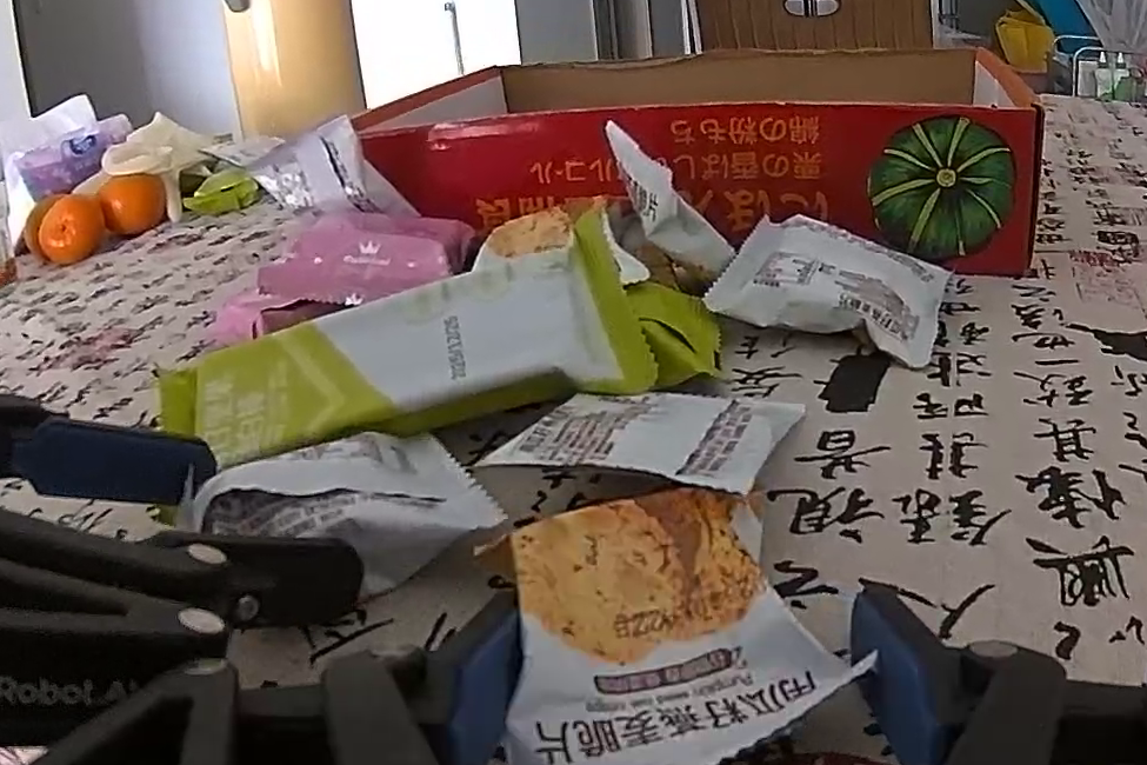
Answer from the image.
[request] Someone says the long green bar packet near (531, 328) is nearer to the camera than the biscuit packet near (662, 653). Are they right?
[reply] no
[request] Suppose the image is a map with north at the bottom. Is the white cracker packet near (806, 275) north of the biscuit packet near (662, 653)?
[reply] no
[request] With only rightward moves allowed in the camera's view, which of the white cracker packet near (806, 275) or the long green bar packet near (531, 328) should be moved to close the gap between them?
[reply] the long green bar packet
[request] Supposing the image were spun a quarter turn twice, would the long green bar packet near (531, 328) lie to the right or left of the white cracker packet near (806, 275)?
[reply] right
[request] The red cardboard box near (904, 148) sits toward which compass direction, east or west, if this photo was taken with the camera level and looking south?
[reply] west
